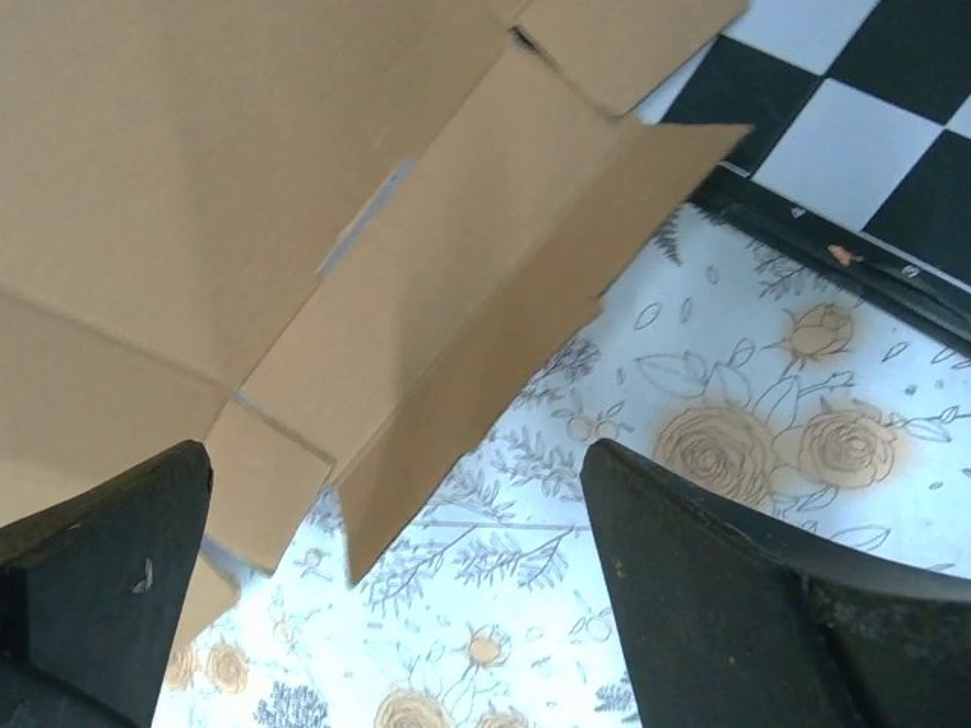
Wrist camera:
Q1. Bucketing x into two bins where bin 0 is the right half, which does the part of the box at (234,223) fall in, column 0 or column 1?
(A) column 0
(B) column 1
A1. B

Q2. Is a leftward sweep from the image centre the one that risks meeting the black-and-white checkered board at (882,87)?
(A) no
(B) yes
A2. A

